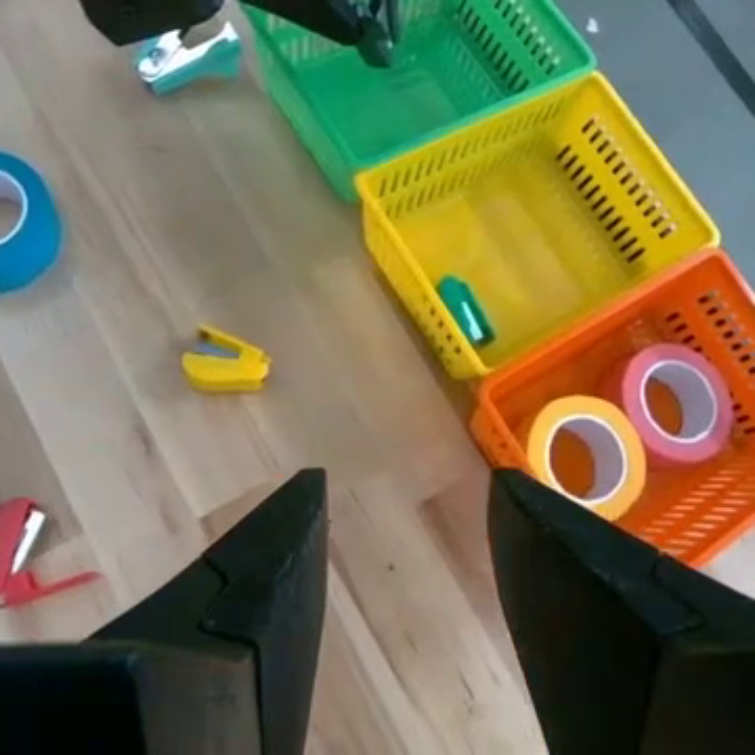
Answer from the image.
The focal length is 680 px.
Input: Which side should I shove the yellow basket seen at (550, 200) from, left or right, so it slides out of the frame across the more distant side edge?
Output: right
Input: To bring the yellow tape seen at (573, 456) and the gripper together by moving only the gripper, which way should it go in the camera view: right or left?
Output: right
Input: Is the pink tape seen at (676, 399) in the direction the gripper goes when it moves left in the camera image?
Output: no
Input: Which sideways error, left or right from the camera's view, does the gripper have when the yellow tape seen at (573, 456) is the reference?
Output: left
